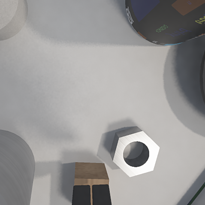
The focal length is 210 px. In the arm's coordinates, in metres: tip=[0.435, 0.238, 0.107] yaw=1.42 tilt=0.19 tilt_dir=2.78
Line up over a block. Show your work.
Block: pixel (90, 175)
Where the gripper would land: (88, 160)
Gap right in the picture ≈ 0.000 m
Gap up in the picture ≈ -0.002 m
Picture right, in the arm's axes = (cos(yaw), sin(yaw)) = (cos(1.42), sin(1.42)) = (0.150, 0.989)
Picture up, in the arm's axes = (-sin(yaw), cos(yaw)) = (-0.989, 0.150)
Move = gap right * picture right + gap up * picture up = 0.000 * (0.150, 0.989) + (-0.002) * (-0.989, 0.150) = (0.002, 0.000) m
Goal = tip + move = (0.435, 0.238) + (0.002, 0.000) = (0.437, 0.238) m
Distance to move = sqrt(0.002^2 + 0.000^2) = 0.002 m
Lined up before the move (within 0.02 m)? 0.002 < 0.02, so yes
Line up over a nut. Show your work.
Nut: pixel (140, 161)
Where the gripper would land: (88, 160)
Gap right in the picture ≈ 0.041 m
Gap up in the picture ≈ 0.001 m
Picture right, in the arm's axes = (cos(yaw), sin(yaw)) = (cos(1.42), sin(1.42)) = (0.150, 0.989)
Picture up, in the arm's axes = (-sin(yaw), cos(yaw)) = (-0.989, 0.150)
Move = gap right * picture right + gap up * picture up = 0.041 * (0.150, 0.989) + 0.001 * (-0.989, 0.150) = (0.005, 0.041) m
Goal = tip + move = (0.435, 0.238) + (0.005, 0.041) = (0.440, 0.279) m
Distance to move = sqrt(0.005^2 + 0.041^2) = 0.041 m
Lined up before the move (within 0.02 m)? 0.041 >= 0.02, so no
